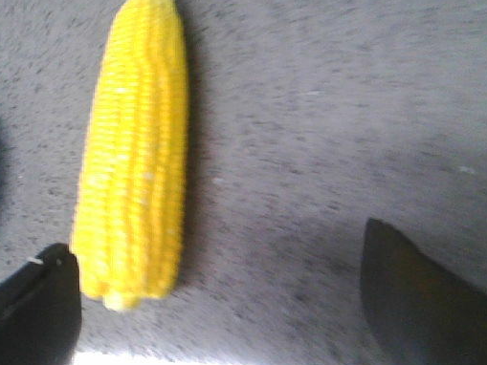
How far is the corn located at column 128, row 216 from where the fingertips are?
4.0in
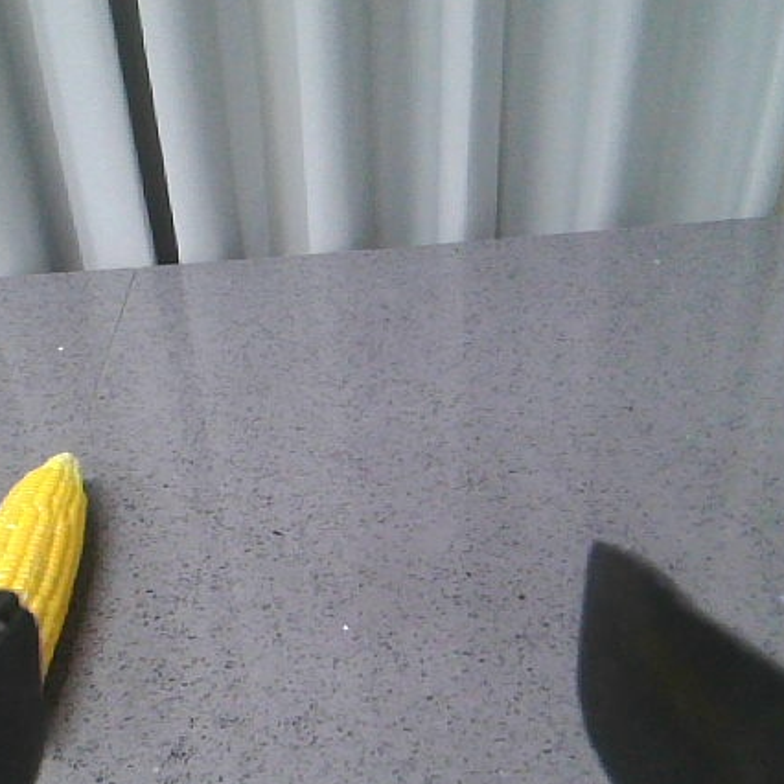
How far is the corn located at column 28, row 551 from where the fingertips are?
12.4in
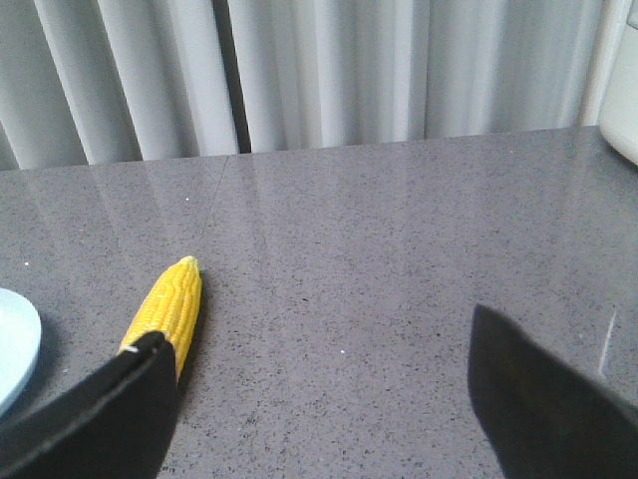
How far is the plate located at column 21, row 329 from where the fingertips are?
16.6in
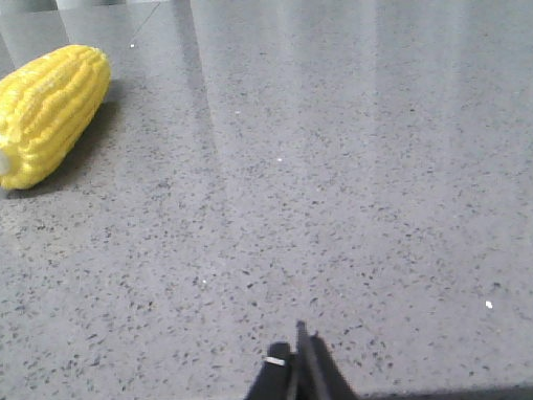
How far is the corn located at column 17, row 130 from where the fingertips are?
8.7in
